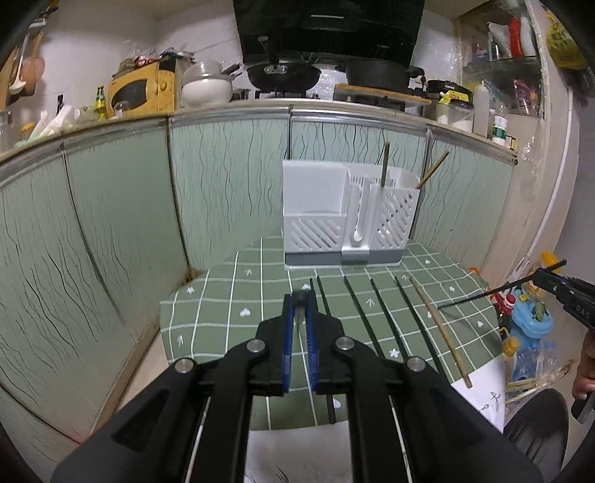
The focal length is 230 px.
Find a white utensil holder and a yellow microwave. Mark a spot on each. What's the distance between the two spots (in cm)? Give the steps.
White utensil holder: pixel (339, 217), depth ~ 37.0 cm
Yellow microwave: pixel (151, 89), depth ~ 69.7 cm
Offset across the image ~ 98.7 cm
Depth offset = 69.7 - 37.0 = 32.7 cm
Distance = sqrt(offset across the image**2 + depth offset**2) = sqrt(98.7**2 + 32.7**2) = 104.0 cm
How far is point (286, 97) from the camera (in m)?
0.92
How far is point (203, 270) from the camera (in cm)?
98.1
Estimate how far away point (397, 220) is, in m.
0.38
